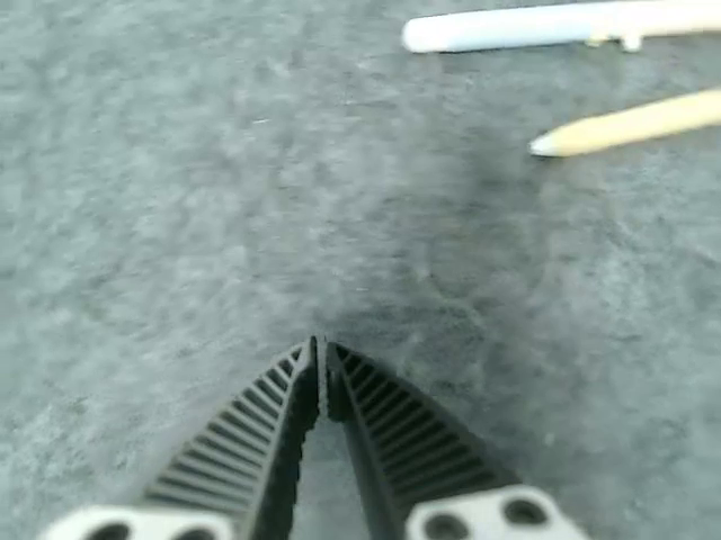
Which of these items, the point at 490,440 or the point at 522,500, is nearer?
the point at 522,500

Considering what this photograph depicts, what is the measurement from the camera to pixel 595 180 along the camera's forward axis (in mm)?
146

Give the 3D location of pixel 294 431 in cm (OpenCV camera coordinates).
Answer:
(-1.1, 3.4, 10.6)

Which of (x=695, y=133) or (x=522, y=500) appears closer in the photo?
(x=522, y=500)

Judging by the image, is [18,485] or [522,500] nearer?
[522,500]

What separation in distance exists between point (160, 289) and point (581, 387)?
11.9cm

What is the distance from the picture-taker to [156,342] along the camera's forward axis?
143mm

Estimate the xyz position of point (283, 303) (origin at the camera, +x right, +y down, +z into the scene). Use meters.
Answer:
(-0.018, 0.011, 0.144)

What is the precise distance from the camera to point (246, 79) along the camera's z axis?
0.15 m

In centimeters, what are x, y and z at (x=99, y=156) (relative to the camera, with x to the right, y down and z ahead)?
(-7.1, -3.1, 14.8)

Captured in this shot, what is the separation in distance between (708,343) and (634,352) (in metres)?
0.02

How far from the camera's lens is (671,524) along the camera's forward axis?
13.6 cm

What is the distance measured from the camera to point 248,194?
0.15 meters

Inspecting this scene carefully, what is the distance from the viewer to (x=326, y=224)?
0.478 ft

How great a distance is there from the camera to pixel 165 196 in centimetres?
14.7

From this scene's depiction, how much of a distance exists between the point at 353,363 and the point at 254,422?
0.098 feet

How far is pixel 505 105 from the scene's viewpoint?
148mm

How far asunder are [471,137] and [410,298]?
0.05 meters

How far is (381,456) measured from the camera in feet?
0.29

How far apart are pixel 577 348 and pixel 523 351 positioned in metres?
0.01

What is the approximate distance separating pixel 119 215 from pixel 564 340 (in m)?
0.13
